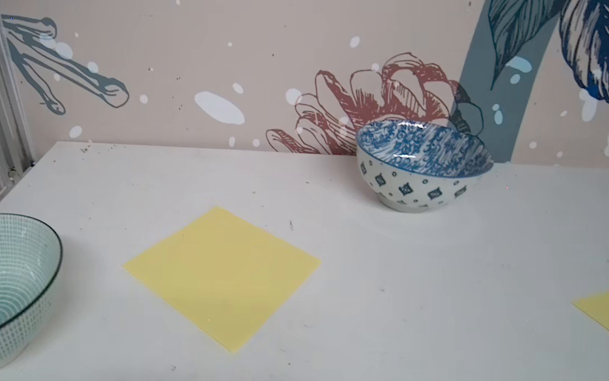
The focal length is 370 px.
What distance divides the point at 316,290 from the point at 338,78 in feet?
0.889

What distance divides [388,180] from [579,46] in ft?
0.986

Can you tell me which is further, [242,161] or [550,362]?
[242,161]

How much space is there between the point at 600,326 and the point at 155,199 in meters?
0.366

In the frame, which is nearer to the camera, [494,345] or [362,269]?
[494,345]

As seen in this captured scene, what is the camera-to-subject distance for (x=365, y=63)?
0.480 metres

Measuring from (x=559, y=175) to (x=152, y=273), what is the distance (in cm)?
47.9

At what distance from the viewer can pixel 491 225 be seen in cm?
41.2

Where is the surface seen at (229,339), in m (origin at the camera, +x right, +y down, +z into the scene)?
(-0.050, 0.093, 0.239)

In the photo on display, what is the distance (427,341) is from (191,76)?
1.172 ft

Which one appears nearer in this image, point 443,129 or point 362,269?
point 362,269

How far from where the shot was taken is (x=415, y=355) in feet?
0.855

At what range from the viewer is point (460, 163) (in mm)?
427

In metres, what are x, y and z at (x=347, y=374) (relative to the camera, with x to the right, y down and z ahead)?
(0.025, 0.108, 0.237)

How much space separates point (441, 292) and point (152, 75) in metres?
0.370

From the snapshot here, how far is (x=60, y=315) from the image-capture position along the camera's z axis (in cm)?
22.3

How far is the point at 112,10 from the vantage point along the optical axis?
0.398 meters

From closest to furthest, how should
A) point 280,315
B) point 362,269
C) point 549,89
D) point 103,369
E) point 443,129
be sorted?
point 103,369, point 280,315, point 362,269, point 443,129, point 549,89

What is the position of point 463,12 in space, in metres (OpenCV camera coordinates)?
(0.159, -0.175, 0.479)

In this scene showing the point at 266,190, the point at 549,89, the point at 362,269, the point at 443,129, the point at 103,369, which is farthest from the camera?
the point at 549,89

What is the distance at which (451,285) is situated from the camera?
1.069ft

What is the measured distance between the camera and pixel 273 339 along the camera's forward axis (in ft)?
0.808

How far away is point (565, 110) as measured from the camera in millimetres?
550
